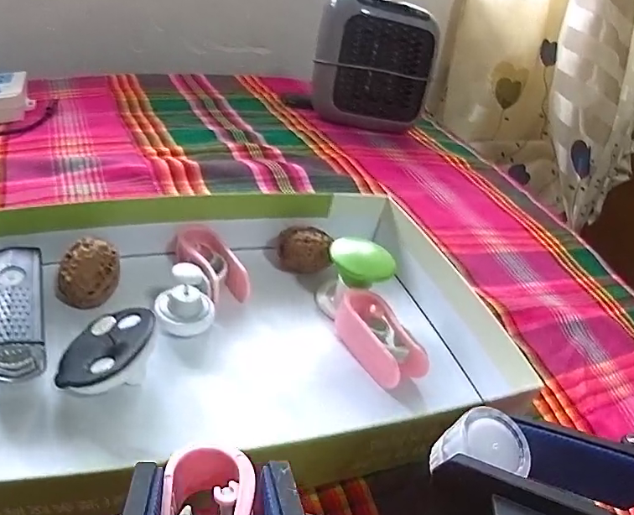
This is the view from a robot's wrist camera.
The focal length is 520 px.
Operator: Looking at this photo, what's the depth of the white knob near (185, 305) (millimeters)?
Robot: Approx. 208 mm
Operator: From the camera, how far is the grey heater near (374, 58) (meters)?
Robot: Approx. 0.457 m
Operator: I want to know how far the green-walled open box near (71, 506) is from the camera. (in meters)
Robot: Approx. 0.125 m
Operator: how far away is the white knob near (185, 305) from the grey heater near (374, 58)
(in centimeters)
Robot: Approx. 34.2 cm
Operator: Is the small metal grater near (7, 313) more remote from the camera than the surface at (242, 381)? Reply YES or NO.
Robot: NO
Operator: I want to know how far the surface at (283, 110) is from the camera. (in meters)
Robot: Approx. 0.497 m
